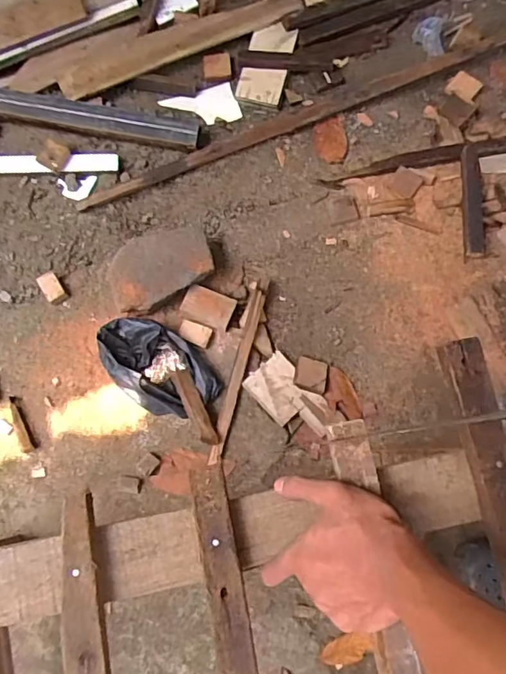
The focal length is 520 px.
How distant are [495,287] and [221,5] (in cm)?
83.9

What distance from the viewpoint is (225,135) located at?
110.0 centimetres

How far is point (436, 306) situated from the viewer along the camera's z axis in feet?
3.352

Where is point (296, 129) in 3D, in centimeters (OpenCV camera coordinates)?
(9.2, -43.8, 109.1)

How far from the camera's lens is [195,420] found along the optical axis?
3.091 feet

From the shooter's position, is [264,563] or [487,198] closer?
[264,563]

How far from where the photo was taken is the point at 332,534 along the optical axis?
0.403m

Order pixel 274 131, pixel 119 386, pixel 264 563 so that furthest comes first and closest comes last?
pixel 274 131 > pixel 119 386 > pixel 264 563

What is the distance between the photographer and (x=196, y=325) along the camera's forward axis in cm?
98.8

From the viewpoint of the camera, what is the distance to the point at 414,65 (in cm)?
111.8

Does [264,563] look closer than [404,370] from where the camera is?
Yes

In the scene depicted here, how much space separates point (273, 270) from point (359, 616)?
0.742 meters

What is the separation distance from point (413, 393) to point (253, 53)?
777 mm

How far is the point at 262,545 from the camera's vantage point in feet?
1.467

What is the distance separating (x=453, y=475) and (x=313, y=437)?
1.758 ft

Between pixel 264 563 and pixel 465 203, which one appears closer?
pixel 264 563

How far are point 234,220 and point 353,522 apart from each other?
30.33 inches

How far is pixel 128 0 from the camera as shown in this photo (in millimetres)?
1089

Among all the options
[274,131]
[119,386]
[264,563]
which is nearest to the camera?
[264,563]

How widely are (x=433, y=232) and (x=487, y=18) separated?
0.524 meters

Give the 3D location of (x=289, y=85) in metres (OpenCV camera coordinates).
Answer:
(0.078, -0.540, 1.105)

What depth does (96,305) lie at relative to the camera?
1.030 metres

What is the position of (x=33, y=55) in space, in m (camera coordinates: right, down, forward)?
(-0.460, -0.590, 1.082)
